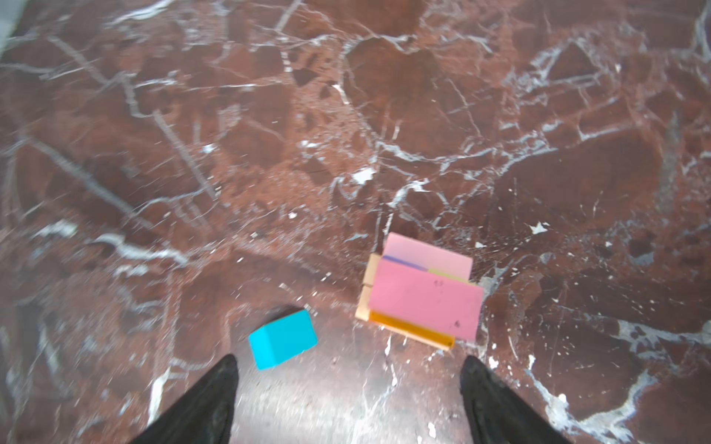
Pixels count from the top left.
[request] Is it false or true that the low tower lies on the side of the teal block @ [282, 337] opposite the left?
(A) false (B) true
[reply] B
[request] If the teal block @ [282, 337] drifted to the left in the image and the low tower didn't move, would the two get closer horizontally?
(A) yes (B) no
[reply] B
